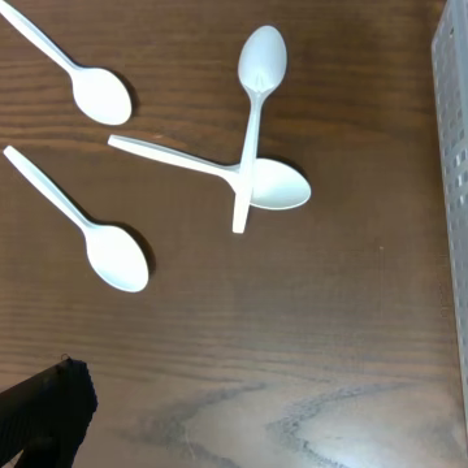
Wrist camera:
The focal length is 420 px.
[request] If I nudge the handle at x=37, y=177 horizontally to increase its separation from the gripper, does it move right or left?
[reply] Left.
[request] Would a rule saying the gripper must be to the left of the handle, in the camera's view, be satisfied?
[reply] No.
